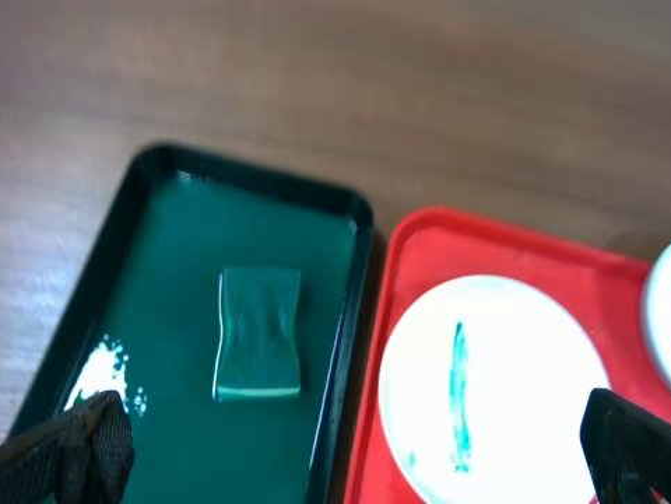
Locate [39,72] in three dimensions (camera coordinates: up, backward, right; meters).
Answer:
(0.157, -0.406, -0.258)

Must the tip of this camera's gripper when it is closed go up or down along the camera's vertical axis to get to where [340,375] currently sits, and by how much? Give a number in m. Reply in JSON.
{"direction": "down", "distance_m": 0.057}

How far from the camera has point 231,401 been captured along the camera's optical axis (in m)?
0.321

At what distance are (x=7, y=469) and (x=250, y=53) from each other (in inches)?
17.56

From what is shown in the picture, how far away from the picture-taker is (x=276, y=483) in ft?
1.002

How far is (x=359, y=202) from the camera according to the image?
0.359 meters

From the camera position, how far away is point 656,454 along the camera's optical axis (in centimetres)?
6.9

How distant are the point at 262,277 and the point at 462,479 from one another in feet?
0.673

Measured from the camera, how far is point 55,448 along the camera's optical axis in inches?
2.95

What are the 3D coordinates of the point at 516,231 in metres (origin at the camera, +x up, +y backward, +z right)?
(0.018, -0.397, 0.162)

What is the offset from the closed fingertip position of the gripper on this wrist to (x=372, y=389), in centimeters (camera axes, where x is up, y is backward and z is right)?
(-6.7, -23.7, 2.4)

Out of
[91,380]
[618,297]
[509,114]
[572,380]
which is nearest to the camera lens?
[91,380]

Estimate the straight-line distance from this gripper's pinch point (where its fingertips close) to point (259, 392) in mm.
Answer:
224

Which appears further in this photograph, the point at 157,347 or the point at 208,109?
the point at 208,109

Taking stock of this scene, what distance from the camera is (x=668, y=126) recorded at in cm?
50.4

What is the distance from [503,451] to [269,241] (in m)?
0.243

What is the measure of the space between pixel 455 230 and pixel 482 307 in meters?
0.073

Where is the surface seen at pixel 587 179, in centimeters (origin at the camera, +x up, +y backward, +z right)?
(7.4, -45.4, 26.0)

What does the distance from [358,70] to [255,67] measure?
0.103 meters

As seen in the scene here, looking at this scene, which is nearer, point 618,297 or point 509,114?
point 618,297

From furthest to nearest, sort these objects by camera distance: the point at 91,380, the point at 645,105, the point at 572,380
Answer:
the point at 645,105 > the point at 572,380 > the point at 91,380

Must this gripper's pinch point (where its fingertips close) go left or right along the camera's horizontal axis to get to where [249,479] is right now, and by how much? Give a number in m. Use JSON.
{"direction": "left", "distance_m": 0.061}

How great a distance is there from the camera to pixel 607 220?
0.437 m

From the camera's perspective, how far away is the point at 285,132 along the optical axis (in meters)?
0.420

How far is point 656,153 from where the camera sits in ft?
1.591

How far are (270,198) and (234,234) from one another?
44mm
